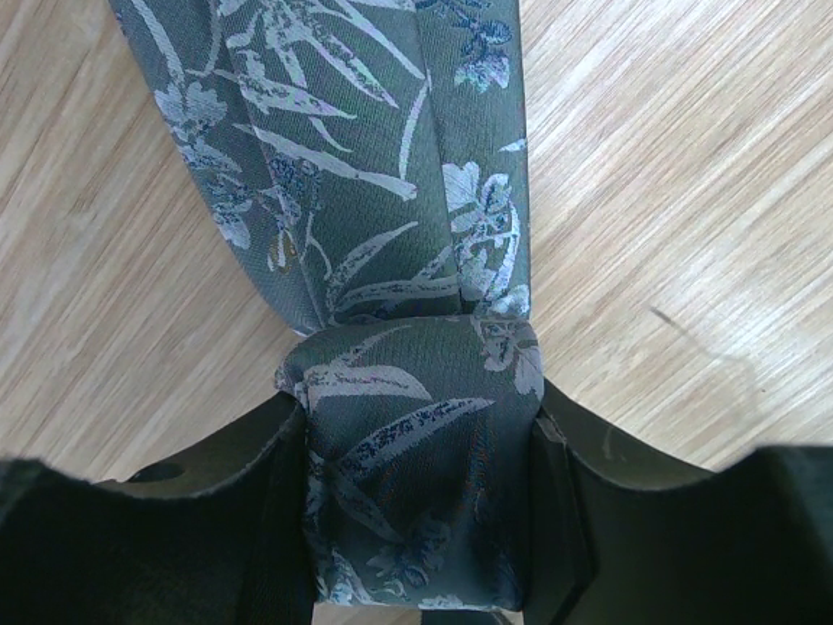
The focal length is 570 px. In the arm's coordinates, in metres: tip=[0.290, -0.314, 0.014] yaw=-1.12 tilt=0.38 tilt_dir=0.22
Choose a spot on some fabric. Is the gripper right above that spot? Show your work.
Fabric: at (333, 71)
Spot straight below the gripper: (422, 350)
Offset right in the picture ~ -0.017 m
Offset up in the picture ~ 0.072 m
Picture right, in the arm's axes = (cos(yaw), sin(yaw)) = (cos(-1.12), sin(-1.12)) = (0.436, -0.900)
Picture up, in the arm's axes = (-sin(yaw), cos(yaw)) = (0.900, 0.436)
Move = offset right * picture right + offset up * picture up = -0.017 * (0.436, -0.900) + 0.072 * (0.900, 0.436) = (0.057, 0.047) m
Goal = tip + move = (0.290, -0.314) + (0.057, 0.047) = (0.347, -0.267) m
Distance to move = sqrt(0.057**2 + 0.047**2) = 0.074 m
Lined up (within 0.02 m)? 0.074 >= 0.02, so no
